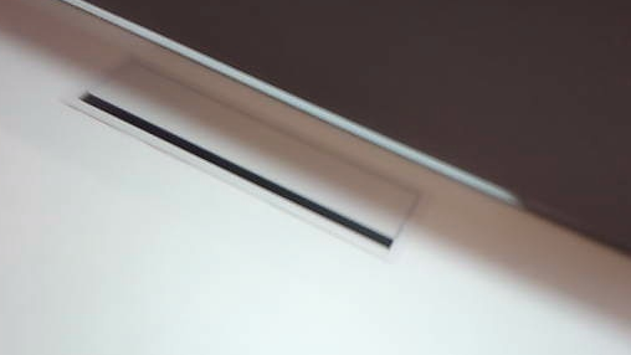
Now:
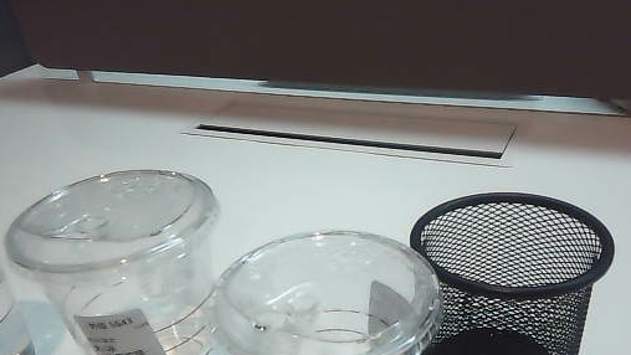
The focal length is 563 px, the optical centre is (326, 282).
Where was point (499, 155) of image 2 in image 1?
[390, 242]
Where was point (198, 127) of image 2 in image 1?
[83, 97]
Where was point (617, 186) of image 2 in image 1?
[477, 319]
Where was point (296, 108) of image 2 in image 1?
[202, 94]
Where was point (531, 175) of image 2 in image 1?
[407, 282]
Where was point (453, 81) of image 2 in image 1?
[372, 121]
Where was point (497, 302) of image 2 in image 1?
out of view
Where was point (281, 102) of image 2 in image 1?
[188, 75]
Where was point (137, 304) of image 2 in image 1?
out of view
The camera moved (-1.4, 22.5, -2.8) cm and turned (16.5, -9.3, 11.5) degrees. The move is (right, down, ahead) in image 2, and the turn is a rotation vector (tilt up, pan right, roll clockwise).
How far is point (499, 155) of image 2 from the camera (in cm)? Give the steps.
In image 1: (390, 242)
Lens distortion: small
Corrected for the turn = (390, 242) rotated by (-16.5, 9.3, -11.5) degrees = (494, 384)
Parallax in y = 384 - 155 = 229 px
Pixels from centre = 384 - 282 = 102 px
Depth = (focal length · move down - pixels from centre · move ahead) / parallax = (563 · 22.5 - 102 · (-2.8)) / 229 = (12667.5 - (-285.6)) / 229 = 12953.1 / 229 = 56.6 cm
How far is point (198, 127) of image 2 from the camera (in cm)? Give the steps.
In image 1: (83, 97)
Lens distortion: small
Corrected for the turn = (83, 97) rotated by (-16.5, 9.3, -11.5) degrees = (179, 308)
Parallax in y = 308 - 127 = 181 px
Pixels from centre = 308 - 282 = 26 px
Depth = (focal length · move down - pixels from centre · move ahead) / parallax = (563 · 22.5 - 26 · (-2.8)) / 181 = (12667.5 - (-72.8)) / 181 = 12740.3 / 181 = 70.4 cm
